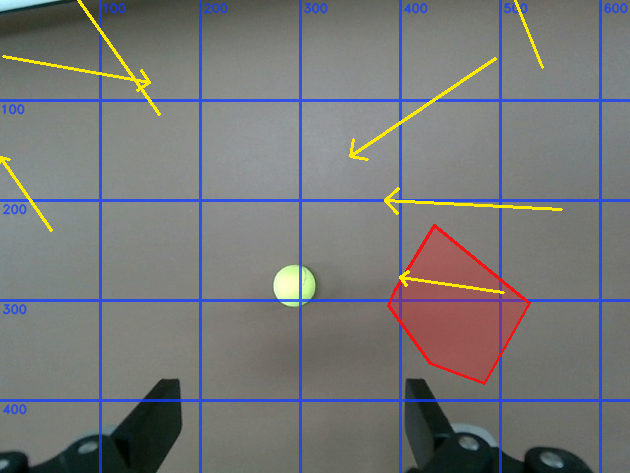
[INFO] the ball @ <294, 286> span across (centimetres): 7
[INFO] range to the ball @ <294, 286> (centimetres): 58
